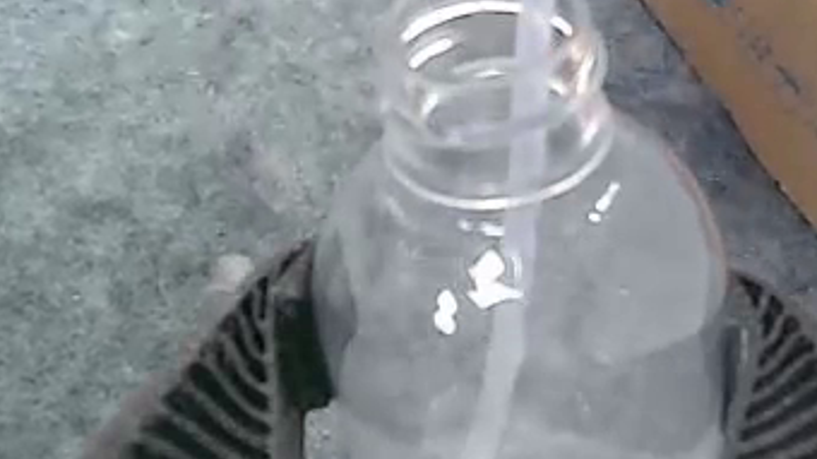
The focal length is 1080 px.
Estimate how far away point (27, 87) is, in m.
0.218
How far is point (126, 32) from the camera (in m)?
0.227
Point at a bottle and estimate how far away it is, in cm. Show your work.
Pixel: (534, 433)
Endpoints: (325, 323), (717, 323)
Span in the image = 717 − 325 = 392 px
Physical span ≈ 4.4 cm
Depth = focal length × physical span ÷ span in the image = 1080 × 4.4 ÷ 392 = 12.1 cm
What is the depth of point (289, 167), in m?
0.223
